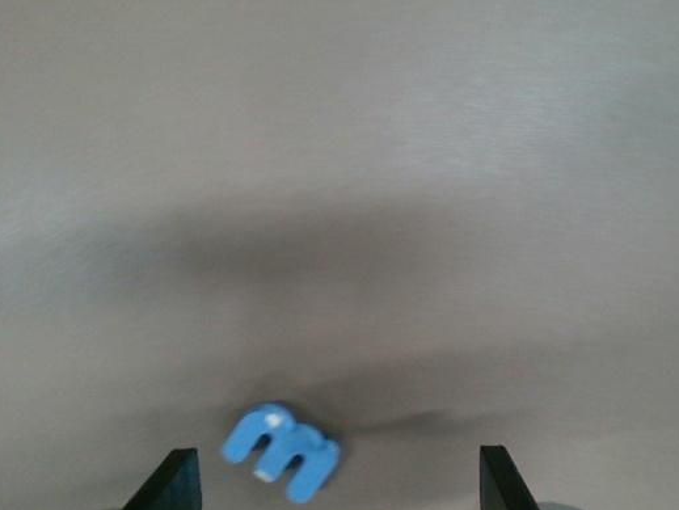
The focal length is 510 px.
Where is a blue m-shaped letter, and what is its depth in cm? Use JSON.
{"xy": [279, 450], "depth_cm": 17.8}
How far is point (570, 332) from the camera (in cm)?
17.5
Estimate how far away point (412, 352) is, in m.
0.178
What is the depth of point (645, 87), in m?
0.160
